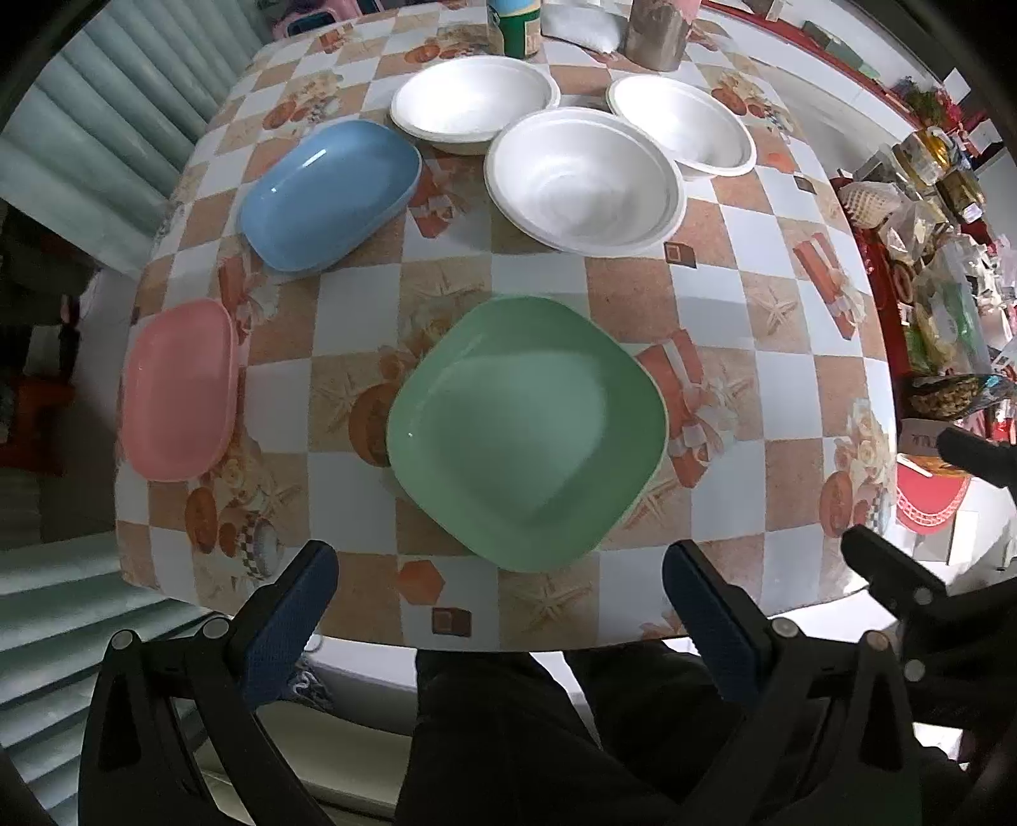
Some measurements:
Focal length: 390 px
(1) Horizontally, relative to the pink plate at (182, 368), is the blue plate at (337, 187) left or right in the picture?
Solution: right
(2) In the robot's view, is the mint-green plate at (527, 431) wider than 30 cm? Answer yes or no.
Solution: no
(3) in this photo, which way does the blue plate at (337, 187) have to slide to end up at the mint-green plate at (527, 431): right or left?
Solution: right
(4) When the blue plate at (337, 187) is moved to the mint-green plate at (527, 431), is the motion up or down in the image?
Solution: down
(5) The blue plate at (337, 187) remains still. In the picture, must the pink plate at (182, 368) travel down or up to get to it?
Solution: up
